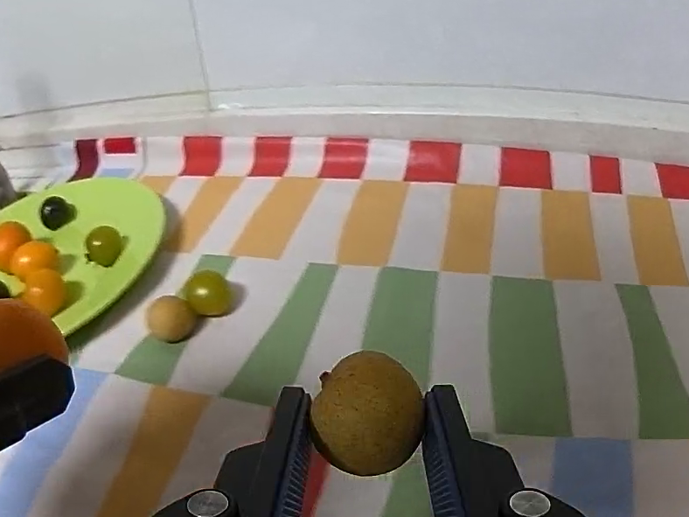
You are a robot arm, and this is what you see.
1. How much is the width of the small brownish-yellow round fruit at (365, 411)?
About 2.3 centimetres
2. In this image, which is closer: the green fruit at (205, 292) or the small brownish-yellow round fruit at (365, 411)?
The small brownish-yellow round fruit
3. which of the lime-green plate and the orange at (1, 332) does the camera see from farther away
The lime-green plate
